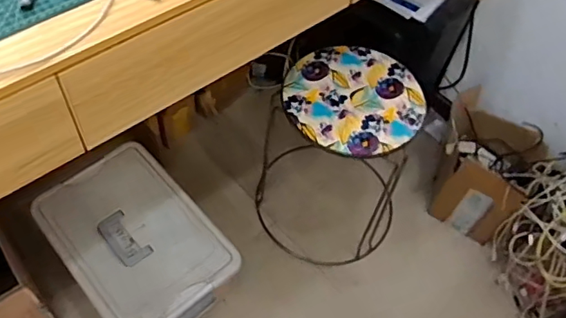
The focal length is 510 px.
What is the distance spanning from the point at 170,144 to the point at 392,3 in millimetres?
658

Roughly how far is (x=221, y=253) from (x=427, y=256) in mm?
491

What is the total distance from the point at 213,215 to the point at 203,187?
82 millimetres

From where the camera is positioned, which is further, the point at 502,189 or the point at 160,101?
the point at 502,189

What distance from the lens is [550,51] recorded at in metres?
1.344

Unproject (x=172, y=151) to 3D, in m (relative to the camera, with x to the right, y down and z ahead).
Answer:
(-0.297, -0.020, 1.356)

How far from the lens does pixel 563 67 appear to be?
133.7 cm

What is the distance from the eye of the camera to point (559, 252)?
108.4 cm

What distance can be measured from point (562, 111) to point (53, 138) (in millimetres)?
1261

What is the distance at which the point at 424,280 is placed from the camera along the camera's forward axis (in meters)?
1.206

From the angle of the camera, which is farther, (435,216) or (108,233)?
(435,216)

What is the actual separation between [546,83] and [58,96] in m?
1.256

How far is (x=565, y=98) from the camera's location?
135.6cm

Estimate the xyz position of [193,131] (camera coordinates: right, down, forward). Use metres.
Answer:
(-0.246, -0.075, 1.380)

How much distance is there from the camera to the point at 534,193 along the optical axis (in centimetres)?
112.7

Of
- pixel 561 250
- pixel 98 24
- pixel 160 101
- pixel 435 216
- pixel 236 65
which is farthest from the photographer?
pixel 435 216

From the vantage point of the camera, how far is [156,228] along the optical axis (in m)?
1.069

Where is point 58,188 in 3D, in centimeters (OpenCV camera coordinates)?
(-49.3, 6.4, 109.9)

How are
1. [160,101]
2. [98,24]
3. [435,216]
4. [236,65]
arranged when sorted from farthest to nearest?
1. [435,216]
2. [236,65]
3. [160,101]
4. [98,24]

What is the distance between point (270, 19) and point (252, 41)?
41 mm

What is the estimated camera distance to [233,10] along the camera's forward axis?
0.663 metres

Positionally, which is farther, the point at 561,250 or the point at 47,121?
the point at 561,250

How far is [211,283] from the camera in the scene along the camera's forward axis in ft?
3.348
